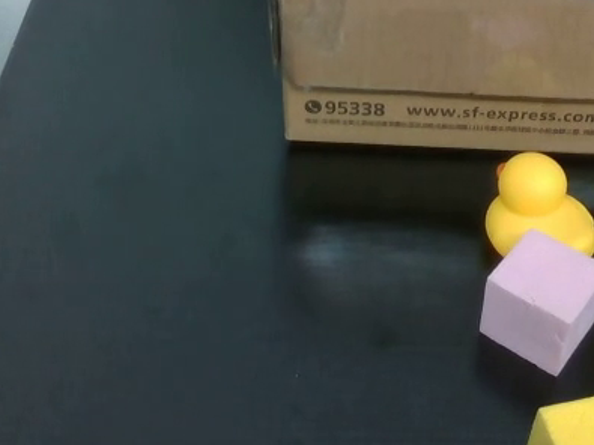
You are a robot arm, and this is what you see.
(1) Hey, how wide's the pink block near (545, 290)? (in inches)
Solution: About 1.8 inches across.
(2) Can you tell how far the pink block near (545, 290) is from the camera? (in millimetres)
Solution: Close to 365 millimetres.
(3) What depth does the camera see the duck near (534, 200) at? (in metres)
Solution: 0.407 metres.
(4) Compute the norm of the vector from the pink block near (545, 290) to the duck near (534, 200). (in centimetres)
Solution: It's about 5.3 centimetres.
